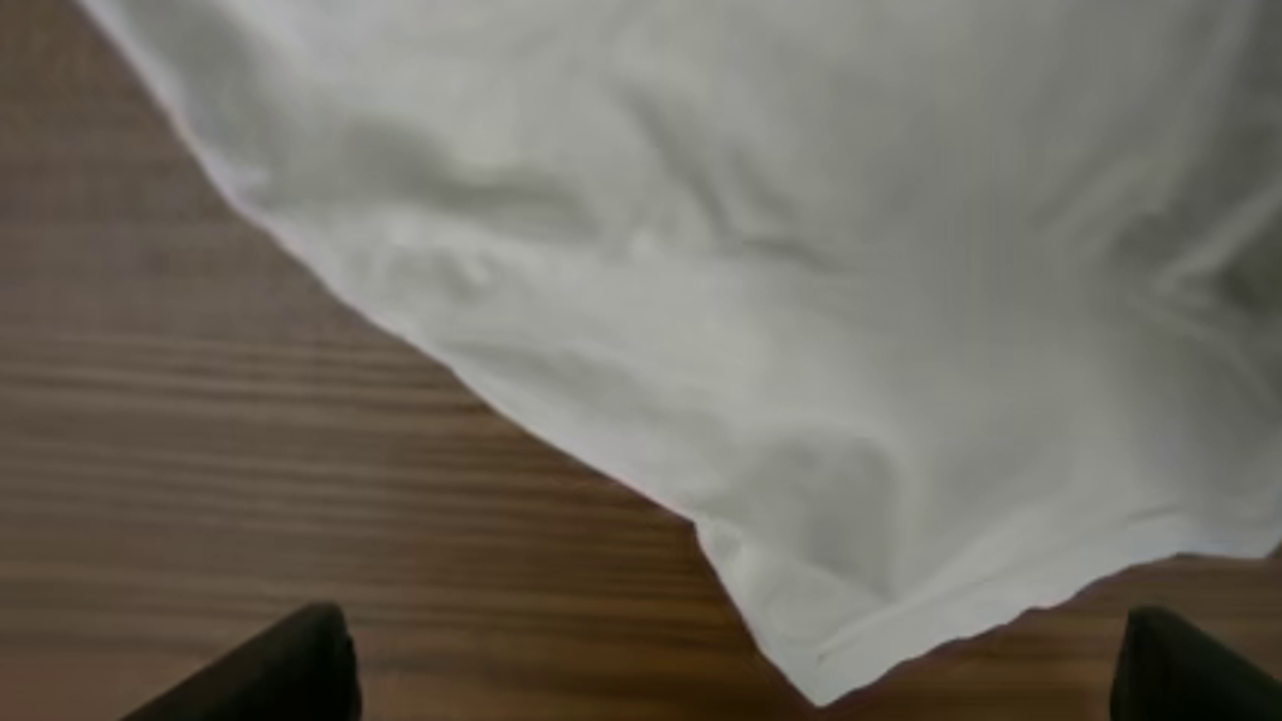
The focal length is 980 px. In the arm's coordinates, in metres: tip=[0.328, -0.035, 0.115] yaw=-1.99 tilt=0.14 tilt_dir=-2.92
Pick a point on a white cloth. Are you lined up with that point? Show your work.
White cloth: at (945, 209)
Spot straight below the gripper: (688, 137)
Gap right in the picture ≈ 0.056 m
Gap up in the picture ≈ -0.019 m
Picture right, in the arm's axes = (cos(yaw), sin(yaw)) = (cos(-1.99), sin(-1.99)) = (-0.407, -0.913)
Picture up, in the arm's axes = (-sin(yaw), cos(yaw)) = (0.913, -0.407)
Move = gap right × picture right + gap up × picture up = 0.056 × (-0.407, -0.913) + (-0.019) × (0.913, -0.407) = (-0.040, -0.043) m
Goal = tip + move = (0.328, -0.035) + (-0.040, -0.043) = (0.288, -0.078) m
Length of the move = √((-0.040)² + (-0.043)²) = 0.059 m
Lined up (within 0.02 m)? 0.059 ≥ 0.02, so no
